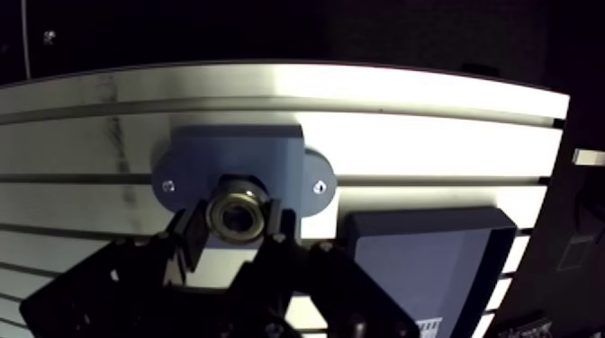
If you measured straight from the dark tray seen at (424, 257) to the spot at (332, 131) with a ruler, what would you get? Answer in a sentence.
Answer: A string stretched from the dark tray seen at (424, 257) to the spot at (332, 131) would measure 12.3 cm.
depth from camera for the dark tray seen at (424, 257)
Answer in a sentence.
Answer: Measured from the camera, the dark tray seen at (424, 257) is 24.8 cm away.
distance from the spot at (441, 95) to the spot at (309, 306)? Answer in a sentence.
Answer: Measured point to point, the spot at (441, 95) and the spot at (309, 306) are 19.2 cm apart.
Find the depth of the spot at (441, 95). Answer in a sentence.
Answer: Measured from the camera, the spot at (441, 95) is 20.3 cm away.
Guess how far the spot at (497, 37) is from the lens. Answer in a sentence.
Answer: From where the picture was taken, the spot at (497, 37) is about 106.6 cm away.
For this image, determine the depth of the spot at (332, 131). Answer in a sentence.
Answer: The camera sees the spot at (332, 131) at a depth of 21.1 cm.
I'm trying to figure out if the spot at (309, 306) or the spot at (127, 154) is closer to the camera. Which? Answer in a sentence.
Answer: In this photo, of the spot at (309, 306) and the spot at (127, 154), the one closer to the camera is the spot at (127, 154).
